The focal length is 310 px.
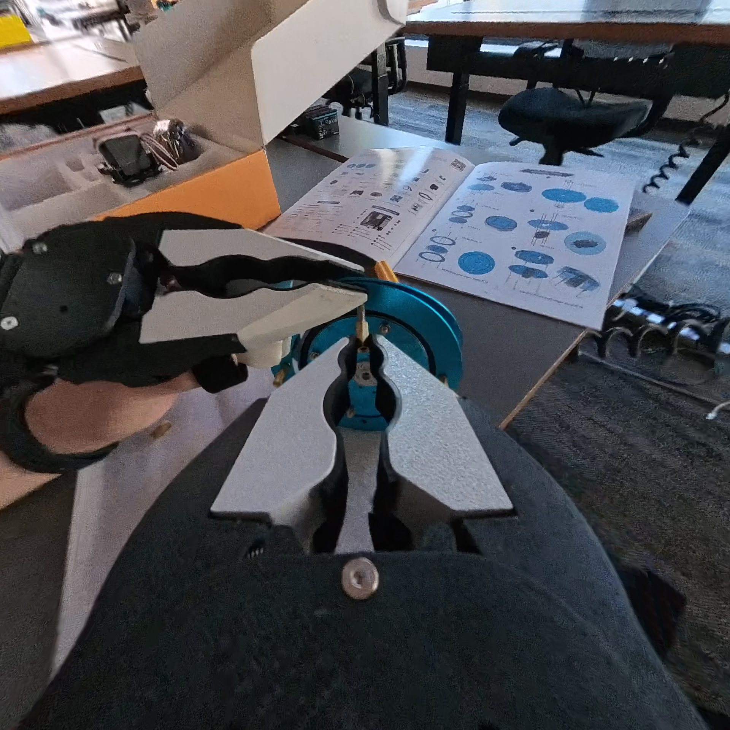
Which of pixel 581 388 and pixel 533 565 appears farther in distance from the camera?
pixel 581 388

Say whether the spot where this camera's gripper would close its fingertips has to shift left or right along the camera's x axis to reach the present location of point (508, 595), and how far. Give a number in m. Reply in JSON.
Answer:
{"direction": "right", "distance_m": 0.024}

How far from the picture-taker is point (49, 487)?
0.754 feet

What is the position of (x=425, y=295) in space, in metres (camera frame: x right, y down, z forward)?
(0.032, -0.037, 0.164)

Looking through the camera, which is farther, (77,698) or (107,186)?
(107,186)

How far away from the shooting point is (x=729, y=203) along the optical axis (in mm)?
1573

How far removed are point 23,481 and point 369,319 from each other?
25.4cm

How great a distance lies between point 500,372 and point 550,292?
116mm

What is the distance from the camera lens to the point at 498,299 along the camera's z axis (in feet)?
1.01

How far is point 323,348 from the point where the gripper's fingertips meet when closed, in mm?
48

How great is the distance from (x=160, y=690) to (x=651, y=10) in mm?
1503

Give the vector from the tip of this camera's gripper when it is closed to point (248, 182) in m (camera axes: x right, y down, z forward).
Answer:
(-0.146, -0.218, 0.235)

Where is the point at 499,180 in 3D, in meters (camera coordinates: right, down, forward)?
(0.191, -0.262, 0.433)

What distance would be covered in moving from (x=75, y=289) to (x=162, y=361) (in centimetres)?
5.4

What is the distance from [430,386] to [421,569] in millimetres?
57

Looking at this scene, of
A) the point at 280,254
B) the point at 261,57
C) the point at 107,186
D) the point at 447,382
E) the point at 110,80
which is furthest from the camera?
the point at 110,80

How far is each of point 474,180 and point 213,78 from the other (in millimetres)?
483

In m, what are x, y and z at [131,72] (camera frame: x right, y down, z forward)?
(-0.768, -0.963, 1.008)

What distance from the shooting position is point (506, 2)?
3.907ft

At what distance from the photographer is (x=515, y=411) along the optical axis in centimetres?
23.8

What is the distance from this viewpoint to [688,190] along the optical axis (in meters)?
1.08

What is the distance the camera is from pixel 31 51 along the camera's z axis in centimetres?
150.3

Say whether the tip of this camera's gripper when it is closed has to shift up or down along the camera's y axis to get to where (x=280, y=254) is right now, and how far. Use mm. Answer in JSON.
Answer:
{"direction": "up", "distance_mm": 41}

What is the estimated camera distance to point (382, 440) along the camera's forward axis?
0.267ft

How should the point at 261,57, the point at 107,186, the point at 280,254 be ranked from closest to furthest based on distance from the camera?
the point at 280,254 → the point at 261,57 → the point at 107,186

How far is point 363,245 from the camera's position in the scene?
0.36m
